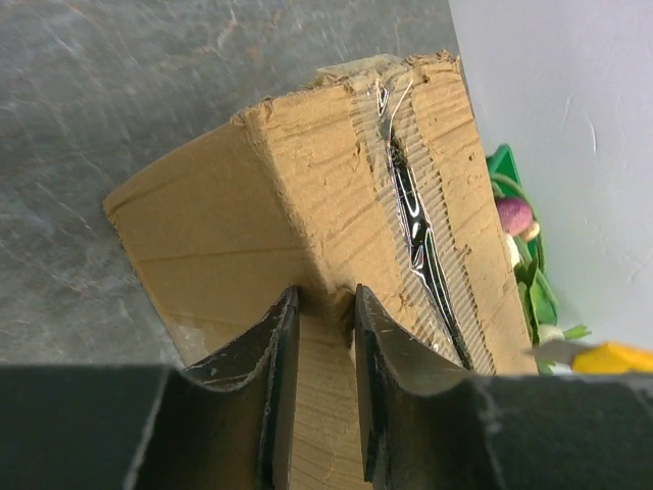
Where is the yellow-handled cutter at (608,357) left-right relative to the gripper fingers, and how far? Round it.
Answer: Close to 11 centimeters right.
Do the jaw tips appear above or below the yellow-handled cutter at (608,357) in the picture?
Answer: In the picture, the jaw tips are above the yellow-handled cutter at (608,357).
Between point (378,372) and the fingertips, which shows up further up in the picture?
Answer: The fingertips are further up in the picture.
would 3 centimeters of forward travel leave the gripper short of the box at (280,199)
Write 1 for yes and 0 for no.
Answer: 0
